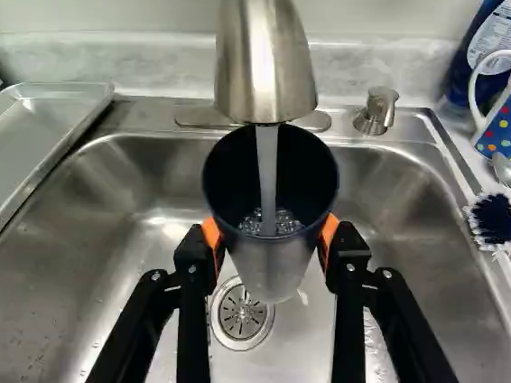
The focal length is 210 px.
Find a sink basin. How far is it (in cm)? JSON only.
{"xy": [109, 216], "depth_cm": 37.0}
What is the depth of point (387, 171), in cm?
31.2
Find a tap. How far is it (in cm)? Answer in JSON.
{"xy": [374, 118], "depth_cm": 31.6}
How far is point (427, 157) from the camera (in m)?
0.291
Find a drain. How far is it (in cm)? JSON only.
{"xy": [241, 320], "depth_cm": 36.0}
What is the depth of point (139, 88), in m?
0.402
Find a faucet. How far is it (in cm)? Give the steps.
Location: (264, 75)
Opposite edges: (217, 36), (305, 36)
Apparent size = 305 - 217 = 88 px
Actual size ≈ 4.2 cm
Distance = focal length × actual size / apparent size = 210 × 4.2 / 88 = 10.0 cm
